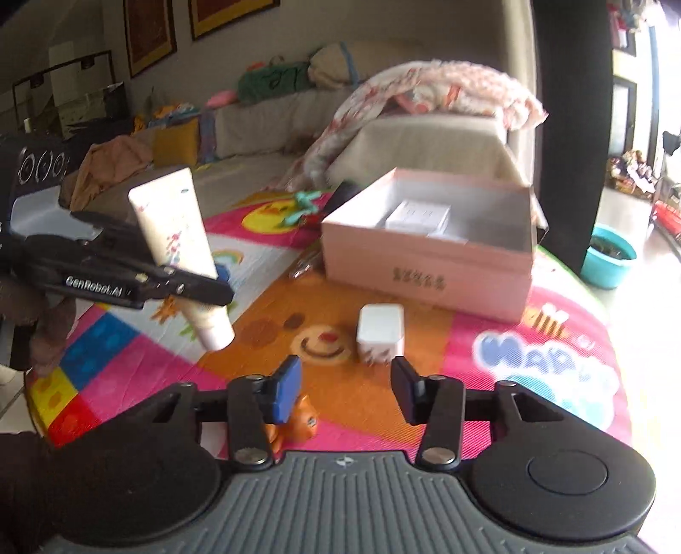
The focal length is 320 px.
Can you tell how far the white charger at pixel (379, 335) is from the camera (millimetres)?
Around 237 mm.
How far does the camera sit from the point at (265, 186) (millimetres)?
I'd estimate 896 mm.
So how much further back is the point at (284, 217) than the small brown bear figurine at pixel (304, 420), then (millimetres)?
The gap is 307 mm.
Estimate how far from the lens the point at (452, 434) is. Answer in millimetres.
Close to 64 mm.
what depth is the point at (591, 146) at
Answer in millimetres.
Its depth is about 685 mm.
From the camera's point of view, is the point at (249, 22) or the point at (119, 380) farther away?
Probably the point at (249, 22).
